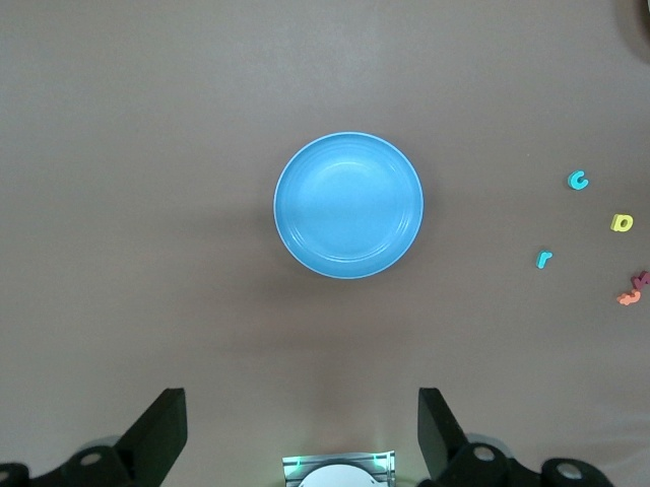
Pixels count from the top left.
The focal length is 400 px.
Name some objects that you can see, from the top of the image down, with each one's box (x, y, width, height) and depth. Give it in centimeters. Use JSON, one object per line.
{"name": "blue plate", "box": [274, 132, 150, 147], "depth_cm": 54.0}
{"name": "blue letter c", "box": [568, 170, 21, 20], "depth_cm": 53.5}
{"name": "yellow letter d", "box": [610, 214, 24, 18], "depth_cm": 55.5}

